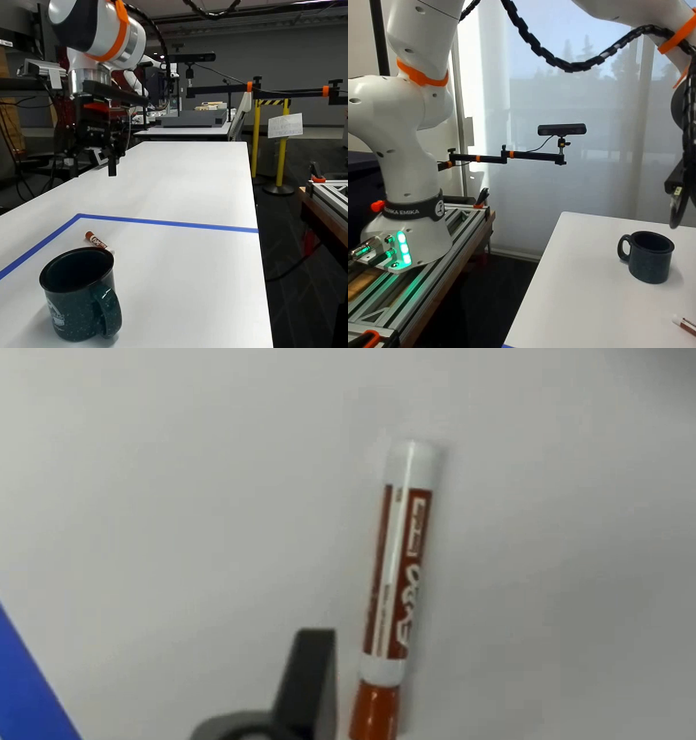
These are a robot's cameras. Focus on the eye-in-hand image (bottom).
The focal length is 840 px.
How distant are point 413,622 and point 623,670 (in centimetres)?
9.6

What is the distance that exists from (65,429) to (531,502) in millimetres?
177

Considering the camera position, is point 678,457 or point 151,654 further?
point 678,457

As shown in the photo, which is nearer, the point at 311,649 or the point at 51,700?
the point at 311,649

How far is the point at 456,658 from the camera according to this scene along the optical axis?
1.106 ft

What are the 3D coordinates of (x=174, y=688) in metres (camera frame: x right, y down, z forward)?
(-0.065, 0.054, 0.320)

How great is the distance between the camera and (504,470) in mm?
332

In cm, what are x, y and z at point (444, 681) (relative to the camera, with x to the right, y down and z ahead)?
(3.9, 5.6, 33.7)

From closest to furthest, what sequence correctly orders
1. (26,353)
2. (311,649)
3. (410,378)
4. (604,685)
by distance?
1. (311,649)
2. (26,353)
3. (410,378)
4. (604,685)

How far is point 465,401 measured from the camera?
32.7 centimetres

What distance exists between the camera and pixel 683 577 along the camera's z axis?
1.153 ft

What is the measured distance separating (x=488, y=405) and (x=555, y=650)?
0.105m

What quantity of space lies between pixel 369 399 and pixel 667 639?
0.536 ft

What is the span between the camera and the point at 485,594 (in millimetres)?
336

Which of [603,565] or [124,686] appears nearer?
[124,686]

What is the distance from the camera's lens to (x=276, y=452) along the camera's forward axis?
1.037 ft

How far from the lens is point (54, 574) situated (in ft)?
1.010

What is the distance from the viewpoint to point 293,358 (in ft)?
1.030

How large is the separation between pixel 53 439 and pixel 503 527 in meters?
0.171

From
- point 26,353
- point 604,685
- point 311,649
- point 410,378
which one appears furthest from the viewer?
point 604,685

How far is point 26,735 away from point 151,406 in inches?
5.05

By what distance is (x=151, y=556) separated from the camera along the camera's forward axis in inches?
12.32

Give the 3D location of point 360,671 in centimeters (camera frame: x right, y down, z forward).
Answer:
(0.5, 4.9, 32.3)
